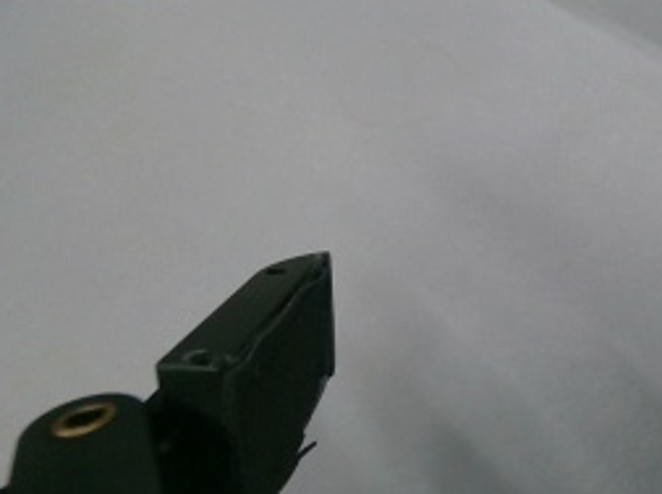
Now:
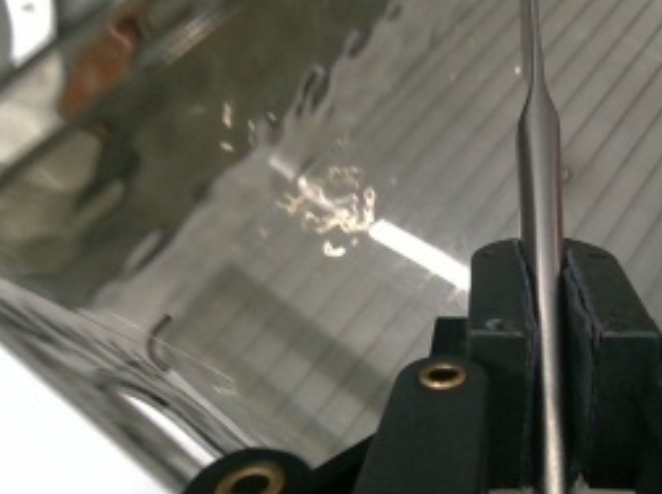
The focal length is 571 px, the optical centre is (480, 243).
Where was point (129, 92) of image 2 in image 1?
out of view
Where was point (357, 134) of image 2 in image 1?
out of view
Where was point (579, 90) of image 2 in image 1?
out of view
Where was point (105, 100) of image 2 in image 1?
out of view
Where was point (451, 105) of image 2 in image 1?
out of view
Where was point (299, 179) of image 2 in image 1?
out of view
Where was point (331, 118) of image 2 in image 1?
out of view
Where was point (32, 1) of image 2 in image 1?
out of view
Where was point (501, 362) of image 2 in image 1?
on the gripper
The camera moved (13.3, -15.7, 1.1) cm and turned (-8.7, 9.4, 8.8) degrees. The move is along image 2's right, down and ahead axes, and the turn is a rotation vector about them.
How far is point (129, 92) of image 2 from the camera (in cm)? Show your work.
Match in image 1: out of view, so can't triangulate
Depth by eye ≈ 15.2 cm
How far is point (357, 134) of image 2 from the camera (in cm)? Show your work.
Match in image 1: out of view, so can't triangulate
Depth by eye ≈ 20.9 cm
